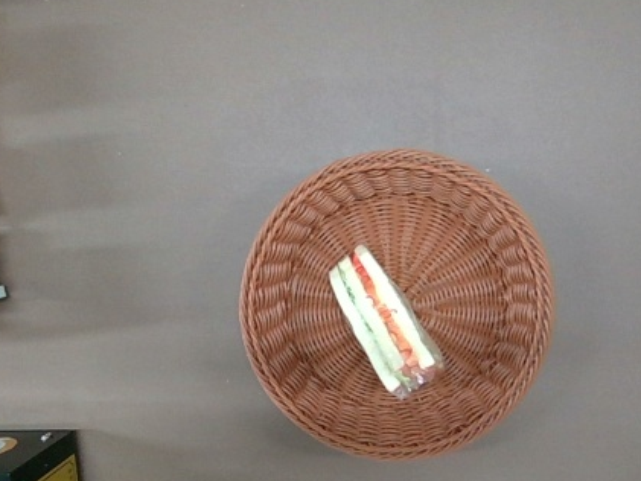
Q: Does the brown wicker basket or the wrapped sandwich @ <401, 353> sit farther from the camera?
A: the brown wicker basket
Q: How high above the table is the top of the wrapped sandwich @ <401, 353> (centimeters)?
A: around 12.9 centimetres
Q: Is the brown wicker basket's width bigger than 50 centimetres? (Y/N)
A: N
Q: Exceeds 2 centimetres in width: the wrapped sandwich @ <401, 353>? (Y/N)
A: Y
